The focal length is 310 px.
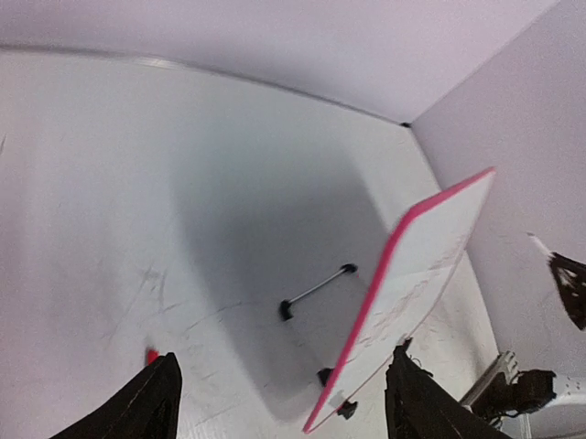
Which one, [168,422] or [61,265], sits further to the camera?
[61,265]

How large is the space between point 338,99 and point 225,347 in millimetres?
638

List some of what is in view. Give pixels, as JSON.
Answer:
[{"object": "whiteboard", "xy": [423, 261]}]

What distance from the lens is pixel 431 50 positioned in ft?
2.05

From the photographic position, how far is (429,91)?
780 mm

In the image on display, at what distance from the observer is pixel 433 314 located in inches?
21.43

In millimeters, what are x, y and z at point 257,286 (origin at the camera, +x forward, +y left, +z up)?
(380, 34, -91)

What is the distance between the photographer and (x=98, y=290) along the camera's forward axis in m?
0.28

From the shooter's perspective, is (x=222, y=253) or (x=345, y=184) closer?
(x=222, y=253)

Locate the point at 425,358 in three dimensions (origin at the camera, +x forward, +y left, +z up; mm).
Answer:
(477, -250, -259)

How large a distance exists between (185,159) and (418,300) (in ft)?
1.15

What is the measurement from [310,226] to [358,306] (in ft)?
0.47

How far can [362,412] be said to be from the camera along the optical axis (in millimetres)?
365

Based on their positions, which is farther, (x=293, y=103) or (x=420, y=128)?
(x=420, y=128)

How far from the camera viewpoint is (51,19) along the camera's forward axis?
334 millimetres

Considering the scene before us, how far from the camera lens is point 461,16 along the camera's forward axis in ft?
1.73

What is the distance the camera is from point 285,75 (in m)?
0.63

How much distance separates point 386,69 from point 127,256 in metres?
0.68
